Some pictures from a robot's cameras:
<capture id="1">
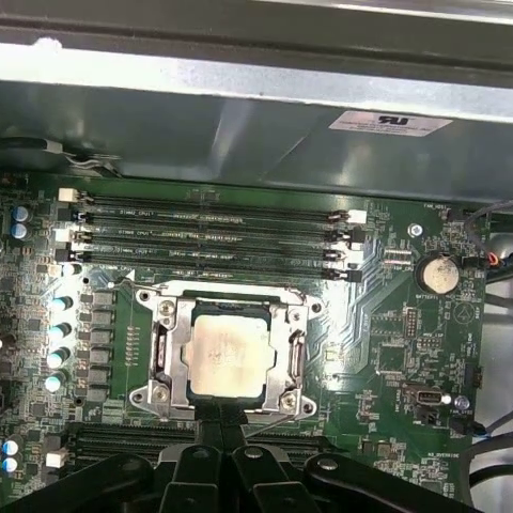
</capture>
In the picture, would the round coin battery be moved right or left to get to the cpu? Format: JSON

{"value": "left"}

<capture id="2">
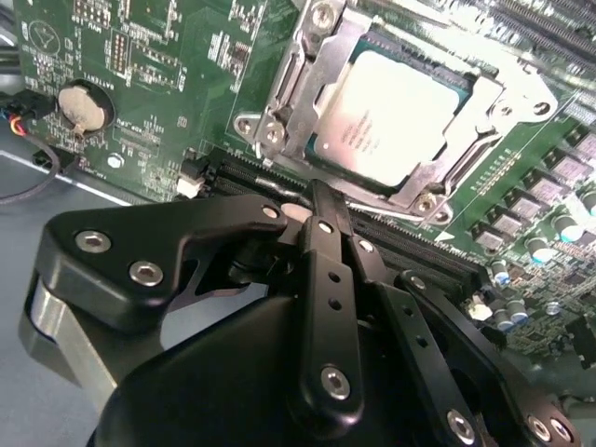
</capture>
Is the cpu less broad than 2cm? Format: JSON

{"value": false}

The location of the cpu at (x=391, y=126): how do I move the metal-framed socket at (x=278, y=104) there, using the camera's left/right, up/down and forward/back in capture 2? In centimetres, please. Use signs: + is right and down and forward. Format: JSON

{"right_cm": 4.1, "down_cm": 0.9, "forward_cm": -0.3}

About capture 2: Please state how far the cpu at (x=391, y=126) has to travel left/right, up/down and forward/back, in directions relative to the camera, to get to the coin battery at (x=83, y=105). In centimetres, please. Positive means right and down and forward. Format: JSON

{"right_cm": -12.4, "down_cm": -1.4, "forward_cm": 1.8}

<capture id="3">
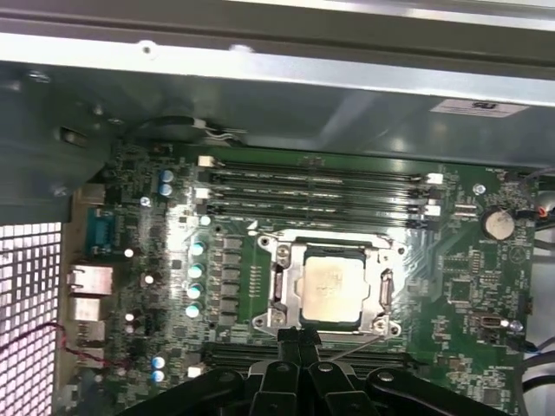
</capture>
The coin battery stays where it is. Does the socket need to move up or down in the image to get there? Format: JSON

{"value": "up"}

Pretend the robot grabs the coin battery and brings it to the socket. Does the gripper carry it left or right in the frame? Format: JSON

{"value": "left"}

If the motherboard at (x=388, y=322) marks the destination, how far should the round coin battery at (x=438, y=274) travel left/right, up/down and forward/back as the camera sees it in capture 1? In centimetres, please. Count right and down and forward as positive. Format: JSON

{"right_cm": -2.5, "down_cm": 2.7, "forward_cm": 0.6}

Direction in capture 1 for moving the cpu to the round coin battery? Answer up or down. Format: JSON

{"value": "up"}

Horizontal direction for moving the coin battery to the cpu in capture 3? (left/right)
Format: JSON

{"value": "left"}

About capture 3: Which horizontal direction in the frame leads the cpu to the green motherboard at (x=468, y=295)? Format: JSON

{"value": "right"}

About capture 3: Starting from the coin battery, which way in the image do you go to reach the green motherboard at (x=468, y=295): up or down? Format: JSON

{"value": "down"}

